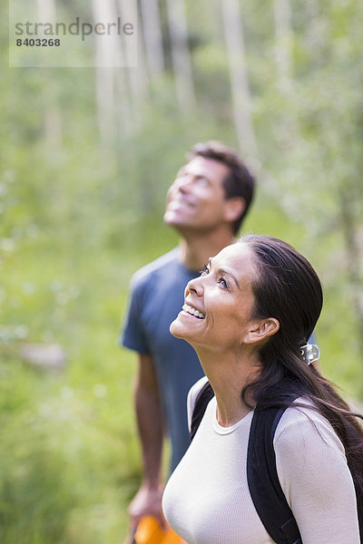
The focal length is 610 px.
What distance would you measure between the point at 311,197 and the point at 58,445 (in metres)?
2.55

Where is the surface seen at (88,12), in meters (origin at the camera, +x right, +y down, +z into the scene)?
(-1.89, -5.27, 12.45)

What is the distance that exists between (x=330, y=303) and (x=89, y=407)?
2.17 m

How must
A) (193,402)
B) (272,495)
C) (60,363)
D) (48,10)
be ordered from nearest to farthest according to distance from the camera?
(272,495) → (193,402) → (60,363) → (48,10)

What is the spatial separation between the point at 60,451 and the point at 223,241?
1873 mm

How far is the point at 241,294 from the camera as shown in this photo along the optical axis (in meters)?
1.41

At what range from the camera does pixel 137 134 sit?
1026 centimetres

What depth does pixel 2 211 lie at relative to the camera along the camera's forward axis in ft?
9.65

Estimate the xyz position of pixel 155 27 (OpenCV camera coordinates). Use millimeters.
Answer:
(-622, -5884, 14773)

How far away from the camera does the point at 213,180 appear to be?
251cm

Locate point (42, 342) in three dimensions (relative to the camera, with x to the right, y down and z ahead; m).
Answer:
(-1.10, 0.56, 4.86)

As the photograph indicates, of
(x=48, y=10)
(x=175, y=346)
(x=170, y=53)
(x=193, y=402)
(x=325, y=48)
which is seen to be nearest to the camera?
(x=193, y=402)

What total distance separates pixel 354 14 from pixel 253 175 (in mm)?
2341

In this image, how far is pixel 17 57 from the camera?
4449mm

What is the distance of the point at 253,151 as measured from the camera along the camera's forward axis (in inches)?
488

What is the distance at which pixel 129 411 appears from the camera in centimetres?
484

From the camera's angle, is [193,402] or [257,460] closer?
[257,460]

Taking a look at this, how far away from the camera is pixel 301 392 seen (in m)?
1.37

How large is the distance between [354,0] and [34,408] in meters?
3.49

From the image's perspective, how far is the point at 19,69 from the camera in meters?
5.73

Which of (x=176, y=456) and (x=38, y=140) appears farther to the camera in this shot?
(x=38, y=140)

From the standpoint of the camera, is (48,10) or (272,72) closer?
(272,72)

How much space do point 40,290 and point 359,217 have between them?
10.4ft
